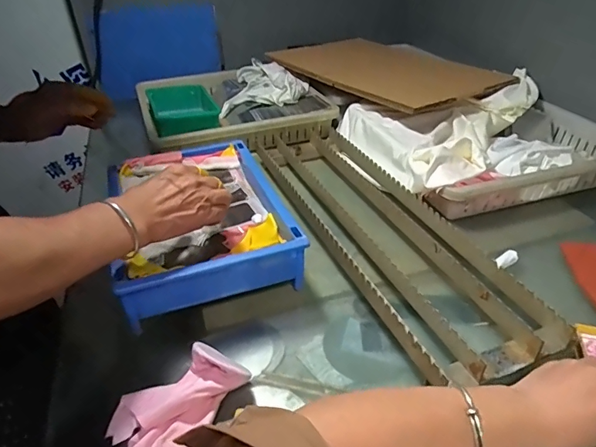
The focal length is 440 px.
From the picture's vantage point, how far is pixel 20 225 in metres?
0.321

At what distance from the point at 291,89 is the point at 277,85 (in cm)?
9.2

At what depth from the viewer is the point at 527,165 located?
29.48 inches

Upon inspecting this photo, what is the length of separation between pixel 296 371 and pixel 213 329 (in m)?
0.118

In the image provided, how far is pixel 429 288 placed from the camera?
0.572 metres

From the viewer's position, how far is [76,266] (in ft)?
1.151

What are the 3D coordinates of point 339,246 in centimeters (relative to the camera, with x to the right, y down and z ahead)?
(5.2, 2.9, 55.5)

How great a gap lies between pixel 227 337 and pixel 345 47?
3.380ft

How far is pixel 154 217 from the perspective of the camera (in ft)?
1.421

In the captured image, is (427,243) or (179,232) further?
(427,243)

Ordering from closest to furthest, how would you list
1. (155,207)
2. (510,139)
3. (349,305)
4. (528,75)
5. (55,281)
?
(55,281), (155,207), (349,305), (510,139), (528,75)

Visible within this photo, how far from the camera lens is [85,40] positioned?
1.067 meters

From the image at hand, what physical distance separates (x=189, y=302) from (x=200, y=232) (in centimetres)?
10.1

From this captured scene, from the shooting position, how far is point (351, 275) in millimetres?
531

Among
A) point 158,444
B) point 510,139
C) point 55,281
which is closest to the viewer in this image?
point 55,281

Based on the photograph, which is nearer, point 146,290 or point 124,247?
point 124,247

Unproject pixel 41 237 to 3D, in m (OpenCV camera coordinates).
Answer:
(-0.191, 0.010, 0.327)

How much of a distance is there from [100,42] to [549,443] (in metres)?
1.225

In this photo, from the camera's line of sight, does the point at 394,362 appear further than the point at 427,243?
No

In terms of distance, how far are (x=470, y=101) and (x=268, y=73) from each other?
48.6 centimetres

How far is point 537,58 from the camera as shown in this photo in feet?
3.104

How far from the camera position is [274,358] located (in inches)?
19.21

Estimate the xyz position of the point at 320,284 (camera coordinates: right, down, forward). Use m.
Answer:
(0.030, 0.081, 0.582)
